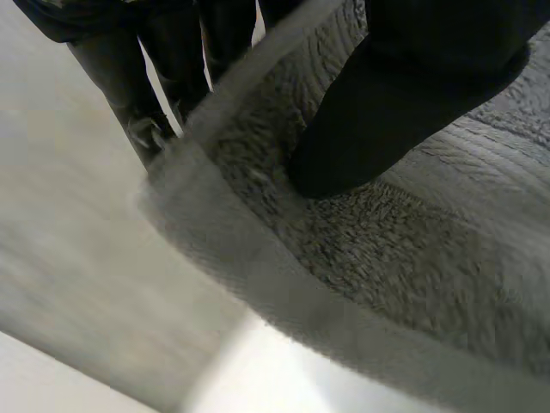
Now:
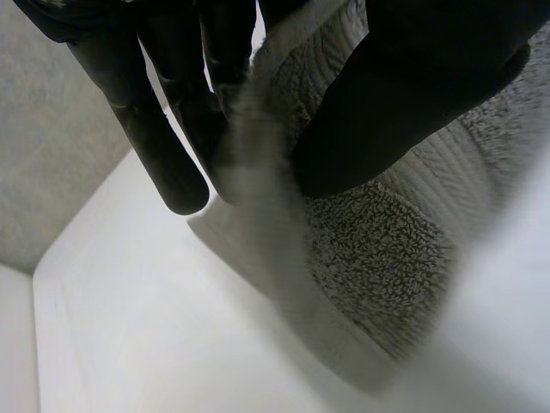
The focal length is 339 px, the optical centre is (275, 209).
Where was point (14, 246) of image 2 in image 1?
[145, 370]
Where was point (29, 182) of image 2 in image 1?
[165, 302]
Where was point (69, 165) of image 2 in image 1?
[202, 282]
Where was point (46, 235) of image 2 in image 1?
[176, 357]
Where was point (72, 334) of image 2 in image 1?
out of view
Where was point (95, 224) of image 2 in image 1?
[231, 355]
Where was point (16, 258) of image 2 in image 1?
[147, 383]
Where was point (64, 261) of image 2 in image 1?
[196, 400]
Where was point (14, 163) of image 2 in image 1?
[153, 284]
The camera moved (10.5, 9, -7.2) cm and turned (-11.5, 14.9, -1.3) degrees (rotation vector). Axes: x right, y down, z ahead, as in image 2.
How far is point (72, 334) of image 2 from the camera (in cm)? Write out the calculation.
In image 1: out of view, so can't triangulate
Depth by eye ≈ 41.1 cm
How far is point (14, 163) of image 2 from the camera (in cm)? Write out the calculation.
In image 1: (153, 284)
Lens distortion: small
With the camera's turn undone = (153, 284) rotated by (11.5, -14.9, 1.3) degrees = (44, 216)
Disparity in y = 216 - 163 = 53 px
Pixels from centre = 216 - 209 = 7 px
Depth = (focal length × move down - pixels from centre × move ahead) / disparity = (339 × 9 - 7 × (-7.2)) / 53 = (3051 - (-50.4)) / 53 = 3101.4 / 53 = 58.5 cm
